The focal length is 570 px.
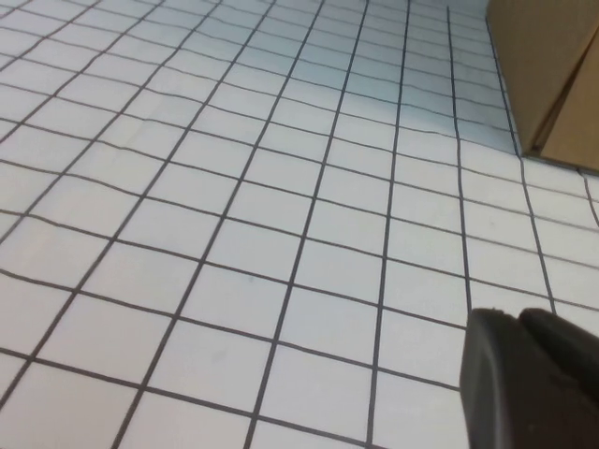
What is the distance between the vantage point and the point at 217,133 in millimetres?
403

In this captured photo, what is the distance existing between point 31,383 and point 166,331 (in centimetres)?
5.9

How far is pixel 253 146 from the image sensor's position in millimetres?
399

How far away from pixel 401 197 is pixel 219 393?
0.196 meters

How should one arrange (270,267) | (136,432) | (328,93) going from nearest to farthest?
(136,432) → (270,267) → (328,93)

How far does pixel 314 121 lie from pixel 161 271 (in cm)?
20.1

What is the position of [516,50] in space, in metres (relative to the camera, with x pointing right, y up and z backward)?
(0.211, 0.172, -0.542)

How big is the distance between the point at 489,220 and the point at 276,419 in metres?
0.216

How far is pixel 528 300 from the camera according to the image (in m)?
0.329

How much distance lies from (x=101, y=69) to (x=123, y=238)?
0.194 m

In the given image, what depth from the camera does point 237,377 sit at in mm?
254

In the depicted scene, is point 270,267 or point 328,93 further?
point 328,93

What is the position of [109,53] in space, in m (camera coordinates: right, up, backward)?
(-0.149, 0.145, -0.463)

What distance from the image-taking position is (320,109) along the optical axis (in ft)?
1.500

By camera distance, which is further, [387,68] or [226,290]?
[387,68]

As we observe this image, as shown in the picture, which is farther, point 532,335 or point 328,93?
point 328,93

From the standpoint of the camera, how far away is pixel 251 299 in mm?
290

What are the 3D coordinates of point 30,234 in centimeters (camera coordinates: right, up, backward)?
(-13.7, -0.1, -29.8)

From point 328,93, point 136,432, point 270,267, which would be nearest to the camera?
point 136,432

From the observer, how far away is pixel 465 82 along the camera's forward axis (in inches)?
21.64

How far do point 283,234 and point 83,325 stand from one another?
123 mm

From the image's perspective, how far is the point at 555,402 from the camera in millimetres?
80

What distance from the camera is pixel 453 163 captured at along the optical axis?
0.431 metres
